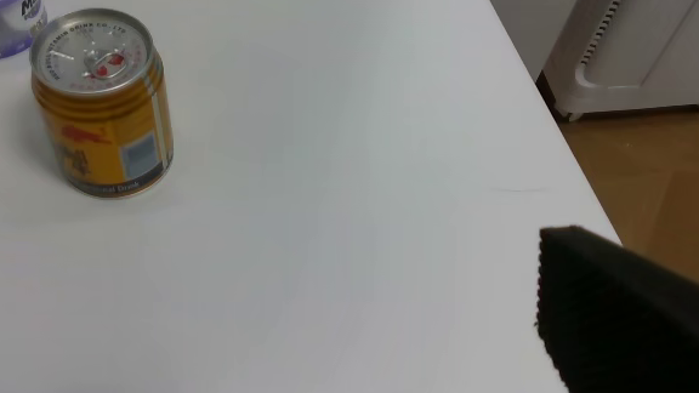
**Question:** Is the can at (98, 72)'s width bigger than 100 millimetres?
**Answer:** No.

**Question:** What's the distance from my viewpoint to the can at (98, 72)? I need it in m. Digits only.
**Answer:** 0.351

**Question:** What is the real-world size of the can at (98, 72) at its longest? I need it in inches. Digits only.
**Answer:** 3.9

